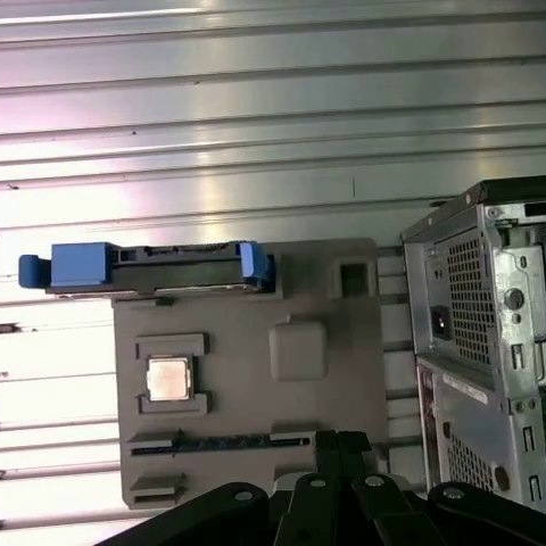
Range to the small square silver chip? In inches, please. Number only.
13.9
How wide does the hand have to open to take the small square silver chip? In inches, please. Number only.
1.3
